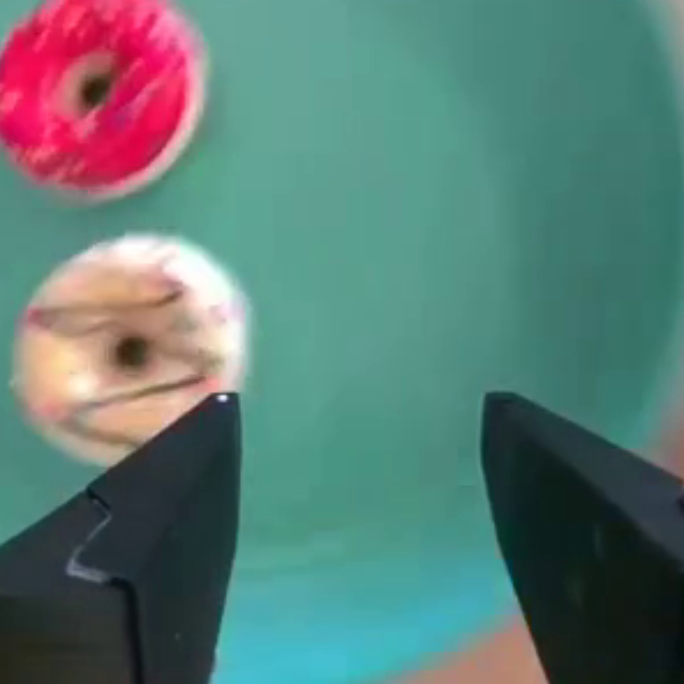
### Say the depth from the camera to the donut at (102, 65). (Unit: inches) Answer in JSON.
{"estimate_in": 6.5}

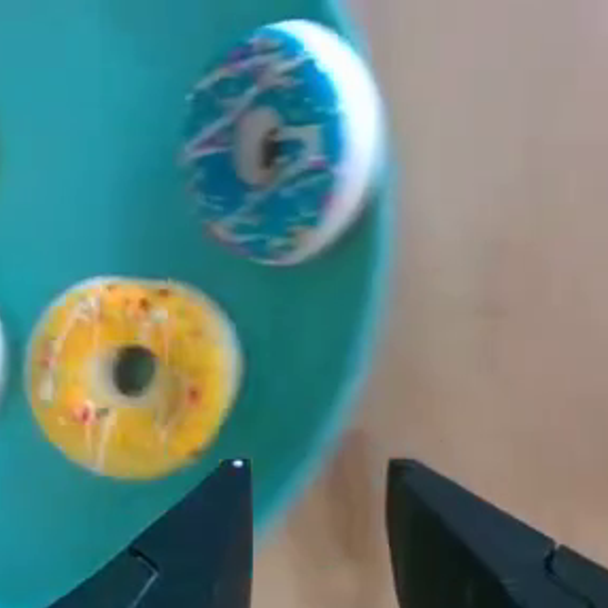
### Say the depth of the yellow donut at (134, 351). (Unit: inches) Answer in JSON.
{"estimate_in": 6.2}

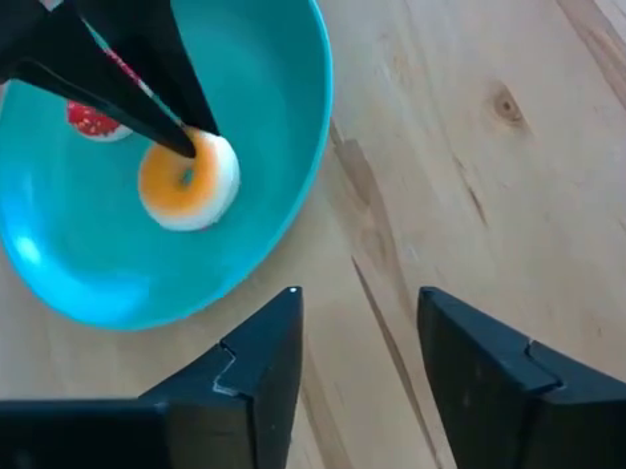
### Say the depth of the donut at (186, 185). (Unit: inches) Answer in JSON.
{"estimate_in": 7.1}

